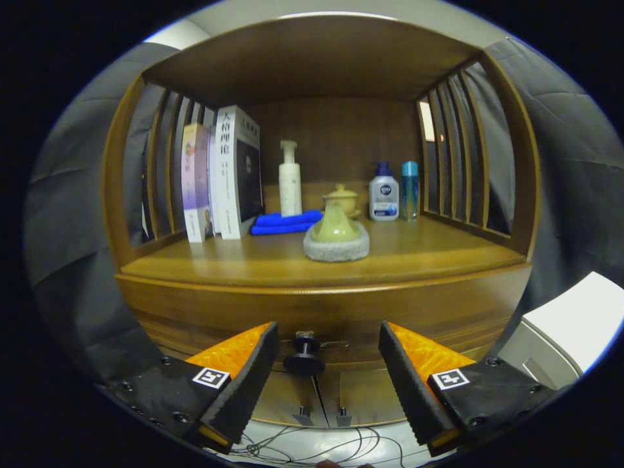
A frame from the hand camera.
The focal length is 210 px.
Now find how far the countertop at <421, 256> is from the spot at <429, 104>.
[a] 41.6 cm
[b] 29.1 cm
[a] 41.6 cm
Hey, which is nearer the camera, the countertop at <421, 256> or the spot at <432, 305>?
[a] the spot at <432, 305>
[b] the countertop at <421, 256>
[a] the spot at <432, 305>
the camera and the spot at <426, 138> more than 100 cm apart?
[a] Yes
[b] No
[b] No
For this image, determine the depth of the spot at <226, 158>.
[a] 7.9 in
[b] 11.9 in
[b] 11.9 in
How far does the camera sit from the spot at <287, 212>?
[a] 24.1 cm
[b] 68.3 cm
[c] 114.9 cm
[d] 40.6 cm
[d] 40.6 cm
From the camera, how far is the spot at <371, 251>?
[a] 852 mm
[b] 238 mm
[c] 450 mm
[b] 238 mm
